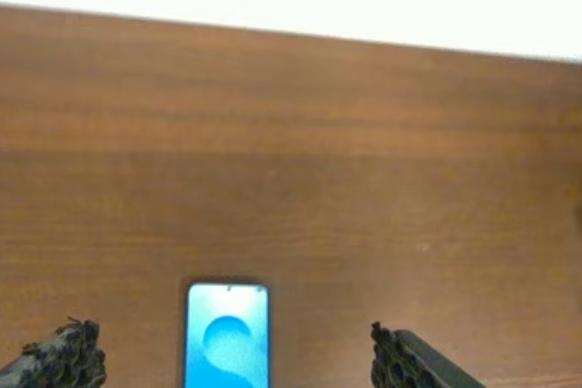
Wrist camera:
Along the gripper's pointing direction, how far is the fingertip plane from the phone @ x=227, y=307 (m)? Leave out the unit. -> 0.27
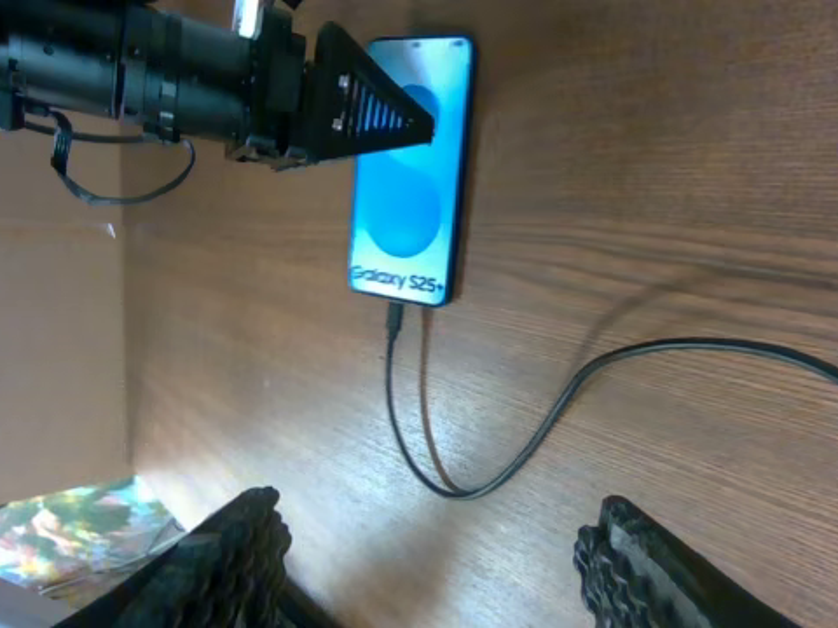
Along the gripper's pointing direction, how far is the fingertip plane from the phone @ x=407, y=194 (m)? Leave out the unit. -> 0.28
